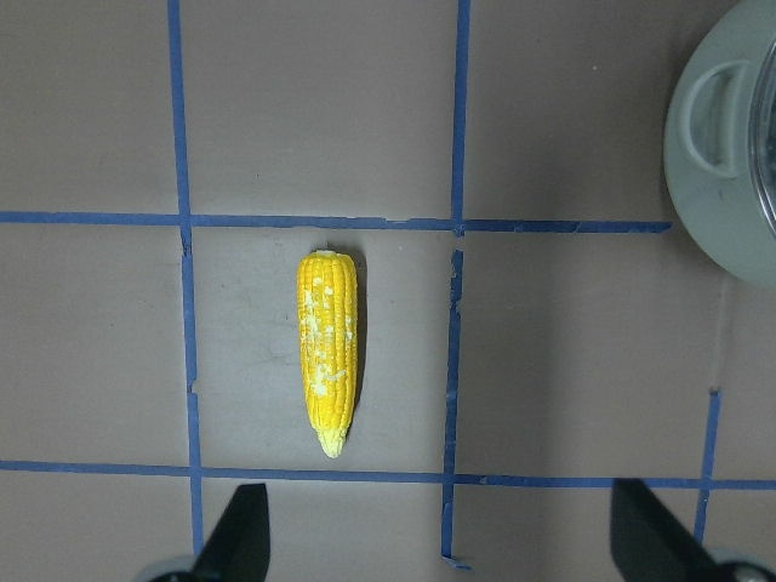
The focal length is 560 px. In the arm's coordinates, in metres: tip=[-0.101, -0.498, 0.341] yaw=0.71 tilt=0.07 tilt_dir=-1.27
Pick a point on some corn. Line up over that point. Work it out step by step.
Corn: pixel (327, 300)
Where the gripper would land: (415, 292)
Gap right in the picture ≈ -0.073 m
Gap up in the picture ≈ 0.001 m
Picture right, in the arm's axes = (cos(yaw), sin(yaw)) = (cos(0.71), sin(0.71)) = (0.758, 0.652)
Picture up, in the arm's axes = (-sin(yaw), cos(yaw)) = (-0.652, 0.758)
Move = gap right · picture right + gap up · picture up = -0.073 · (0.758, 0.652) + 0.001 · (-0.652, 0.758) = (-0.056, -0.047) m
Goal = tip + move = (-0.101, -0.498) + (-0.056, -0.047) = (-0.157, -0.545) m
Length of the move = √((-0.056)² + (-0.047)²) = 0.073 m
Lined up before the move (within 0.02 m)? 0.073 ≥ 0.02, so no
